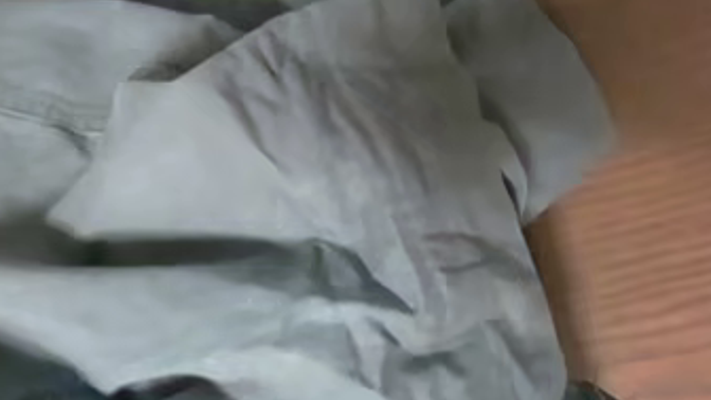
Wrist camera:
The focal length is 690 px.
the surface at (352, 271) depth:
255 millimetres
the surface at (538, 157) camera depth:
262 millimetres
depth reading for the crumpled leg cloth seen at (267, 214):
260 millimetres
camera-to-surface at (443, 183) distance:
246 millimetres
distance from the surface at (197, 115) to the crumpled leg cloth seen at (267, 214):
47 millimetres
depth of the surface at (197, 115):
260 millimetres
